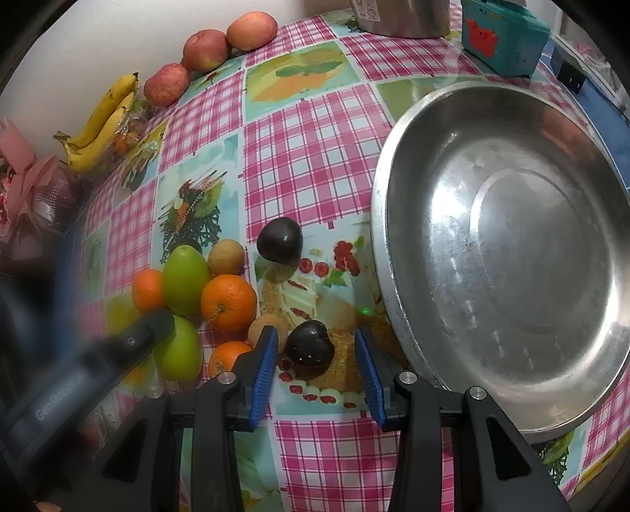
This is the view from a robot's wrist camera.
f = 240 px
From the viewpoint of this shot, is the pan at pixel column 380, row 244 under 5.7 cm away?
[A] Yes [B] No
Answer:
[B] No
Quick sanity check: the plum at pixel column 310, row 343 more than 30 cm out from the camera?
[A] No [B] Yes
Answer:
[A] No
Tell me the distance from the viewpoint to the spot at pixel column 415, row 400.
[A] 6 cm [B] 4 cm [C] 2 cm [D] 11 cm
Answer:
[A] 6 cm
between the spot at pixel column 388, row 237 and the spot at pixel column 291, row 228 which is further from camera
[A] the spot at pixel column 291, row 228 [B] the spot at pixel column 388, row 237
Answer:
[A] the spot at pixel column 291, row 228
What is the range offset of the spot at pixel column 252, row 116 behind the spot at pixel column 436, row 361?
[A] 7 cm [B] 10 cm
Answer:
[B] 10 cm
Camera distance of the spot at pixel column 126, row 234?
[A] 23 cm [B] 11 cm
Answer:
[A] 23 cm
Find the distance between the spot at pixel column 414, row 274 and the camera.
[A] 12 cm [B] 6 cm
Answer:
[A] 12 cm
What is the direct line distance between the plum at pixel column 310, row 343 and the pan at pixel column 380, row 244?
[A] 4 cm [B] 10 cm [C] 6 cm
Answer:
[C] 6 cm
